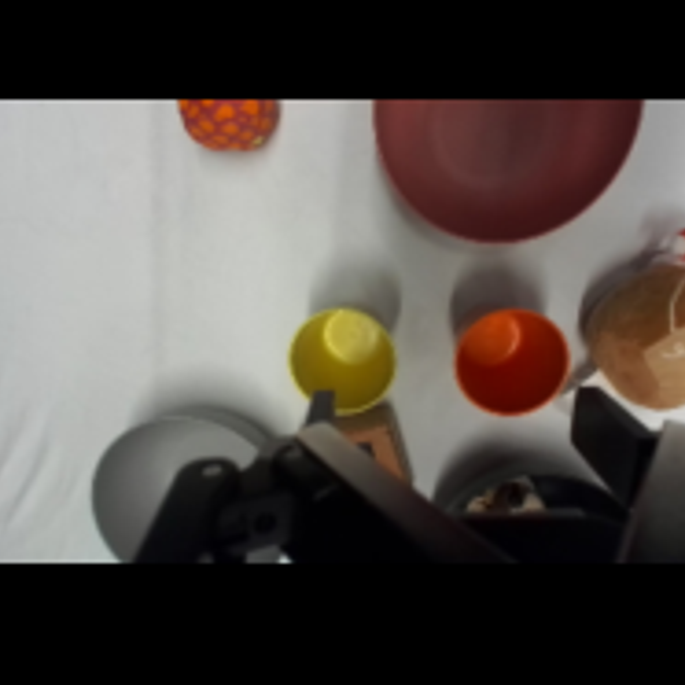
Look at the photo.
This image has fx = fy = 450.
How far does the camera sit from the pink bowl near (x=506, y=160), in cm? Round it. roughly 35 centimetres
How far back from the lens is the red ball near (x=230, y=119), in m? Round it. roughly 0.32 metres
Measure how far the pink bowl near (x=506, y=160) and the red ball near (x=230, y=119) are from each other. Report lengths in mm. roughly 212 millimetres
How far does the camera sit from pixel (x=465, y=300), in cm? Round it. roughly 38 centimetres
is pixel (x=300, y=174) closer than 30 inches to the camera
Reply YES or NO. YES
